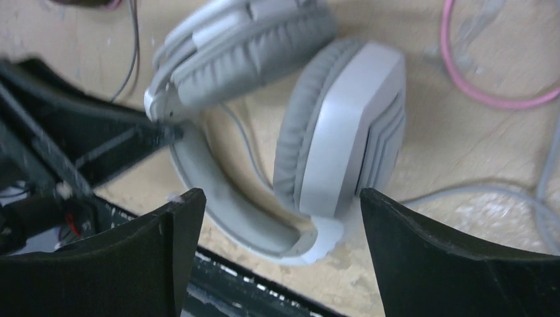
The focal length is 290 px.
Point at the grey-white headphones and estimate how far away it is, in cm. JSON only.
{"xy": [245, 41], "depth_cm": 14.1}
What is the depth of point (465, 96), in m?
0.184
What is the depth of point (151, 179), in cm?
36.4
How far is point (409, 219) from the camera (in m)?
0.098
